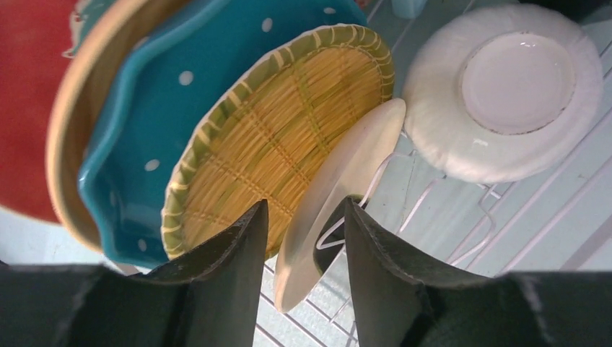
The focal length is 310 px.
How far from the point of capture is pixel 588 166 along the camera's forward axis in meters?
0.229

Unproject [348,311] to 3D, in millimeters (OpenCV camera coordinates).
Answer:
(13, 45, 101)

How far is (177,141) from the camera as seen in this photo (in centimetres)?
12.9

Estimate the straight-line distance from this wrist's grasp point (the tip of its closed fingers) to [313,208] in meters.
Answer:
0.007

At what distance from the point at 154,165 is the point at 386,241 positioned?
0.322 ft

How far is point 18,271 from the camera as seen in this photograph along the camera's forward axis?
34mm

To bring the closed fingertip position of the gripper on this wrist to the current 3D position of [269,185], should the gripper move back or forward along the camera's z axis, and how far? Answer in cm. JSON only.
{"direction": "forward", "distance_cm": 2.0}

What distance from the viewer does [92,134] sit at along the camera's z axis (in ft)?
0.353

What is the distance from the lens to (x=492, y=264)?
0.255m

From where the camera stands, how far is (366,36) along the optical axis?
0.156 metres

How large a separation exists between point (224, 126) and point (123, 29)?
0.148 ft

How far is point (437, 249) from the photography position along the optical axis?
0.266 m

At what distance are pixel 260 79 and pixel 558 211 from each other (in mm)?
251

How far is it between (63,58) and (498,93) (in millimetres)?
213

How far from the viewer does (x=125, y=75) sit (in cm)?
10.0

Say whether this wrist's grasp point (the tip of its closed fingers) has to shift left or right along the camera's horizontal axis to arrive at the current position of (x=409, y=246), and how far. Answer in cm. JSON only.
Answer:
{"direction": "right", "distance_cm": 3.2}

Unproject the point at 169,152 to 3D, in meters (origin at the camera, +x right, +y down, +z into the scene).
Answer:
(-0.058, -0.009, 0.130)

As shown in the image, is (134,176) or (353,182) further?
(353,182)

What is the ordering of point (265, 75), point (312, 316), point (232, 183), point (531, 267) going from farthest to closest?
point (312, 316), point (531, 267), point (232, 183), point (265, 75)

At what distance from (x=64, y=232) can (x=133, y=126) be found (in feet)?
1.254

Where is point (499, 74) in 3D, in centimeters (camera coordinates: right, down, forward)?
(10.0, -5.2, 16.2)

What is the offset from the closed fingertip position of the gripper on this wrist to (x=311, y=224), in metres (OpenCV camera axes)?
(0.003, 0.008, 0.005)

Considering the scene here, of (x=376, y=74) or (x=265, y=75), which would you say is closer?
(x=265, y=75)

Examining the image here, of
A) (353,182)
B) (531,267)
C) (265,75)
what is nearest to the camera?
(265,75)

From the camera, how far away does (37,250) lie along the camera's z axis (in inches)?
16.15

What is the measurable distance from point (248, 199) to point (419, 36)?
0.195 m

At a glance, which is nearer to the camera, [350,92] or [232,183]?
[232,183]
